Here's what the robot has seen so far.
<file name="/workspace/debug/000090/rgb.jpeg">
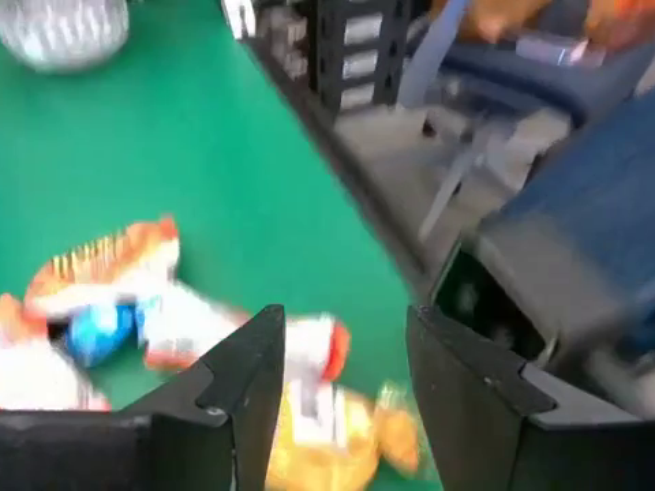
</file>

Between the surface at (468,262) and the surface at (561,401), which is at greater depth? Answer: Depth comparison of the surface at (468,262) and the surface at (561,401): the farther is the surface at (468,262).
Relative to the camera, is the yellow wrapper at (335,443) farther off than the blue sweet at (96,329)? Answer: nope
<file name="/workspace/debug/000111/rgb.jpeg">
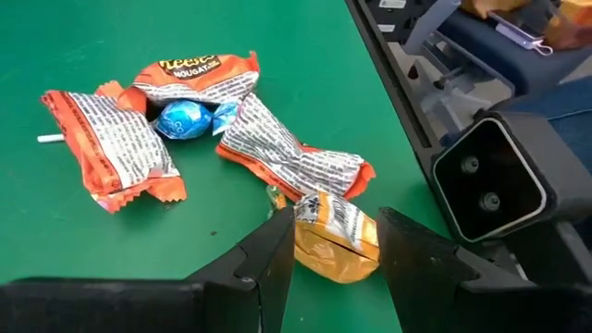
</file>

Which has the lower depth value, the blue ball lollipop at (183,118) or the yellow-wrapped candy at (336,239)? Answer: Of the blue ball lollipop at (183,118) and the yellow-wrapped candy at (336,239), nearest the camera position is the yellow-wrapped candy.
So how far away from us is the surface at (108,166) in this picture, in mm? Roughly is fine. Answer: Judging by eye, the surface at (108,166) is 115 mm from the camera.
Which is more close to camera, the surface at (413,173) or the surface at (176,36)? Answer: Between the surface at (413,173) and the surface at (176,36), the one more in the foreground is the surface at (413,173).
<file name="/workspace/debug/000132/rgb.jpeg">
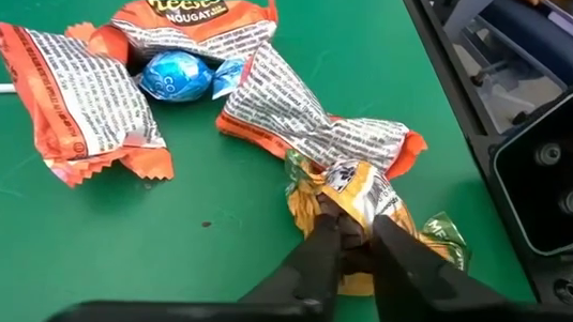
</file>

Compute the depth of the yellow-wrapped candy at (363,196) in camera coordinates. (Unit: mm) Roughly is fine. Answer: The yellow-wrapped candy at (363,196) lies at roughly 95 mm from the camera.
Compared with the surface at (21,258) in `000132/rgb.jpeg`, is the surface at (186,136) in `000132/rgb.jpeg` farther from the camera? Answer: yep
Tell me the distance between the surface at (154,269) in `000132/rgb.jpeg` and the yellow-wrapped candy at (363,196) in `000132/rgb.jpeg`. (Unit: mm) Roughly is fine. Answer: The straight-line distance between the surface at (154,269) in `000132/rgb.jpeg` and the yellow-wrapped candy at (363,196) in `000132/rgb.jpeg` is 63 mm.
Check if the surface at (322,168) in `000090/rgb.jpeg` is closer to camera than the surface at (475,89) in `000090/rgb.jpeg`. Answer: yep
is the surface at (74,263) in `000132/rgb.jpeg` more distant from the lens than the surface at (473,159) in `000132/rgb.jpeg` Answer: nope
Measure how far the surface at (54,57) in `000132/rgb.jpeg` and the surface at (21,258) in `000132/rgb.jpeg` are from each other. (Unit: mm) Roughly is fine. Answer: The distance of the surface at (54,57) in `000132/rgb.jpeg` from the surface at (21,258) in `000132/rgb.jpeg` is about 59 mm.
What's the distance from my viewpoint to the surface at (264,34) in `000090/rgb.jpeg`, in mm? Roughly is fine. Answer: Along the camera's viewing axis, the surface at (264,34) in `000090/rgb.jpeg` is 352 mm out.
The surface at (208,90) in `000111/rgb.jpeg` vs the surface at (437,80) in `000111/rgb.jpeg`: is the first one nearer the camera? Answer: yep
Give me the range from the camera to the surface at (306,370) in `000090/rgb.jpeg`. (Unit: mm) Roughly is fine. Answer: The camera sees the surface at (306,370) in `000090/rgb.jpeg` at a depth of 148 mm.
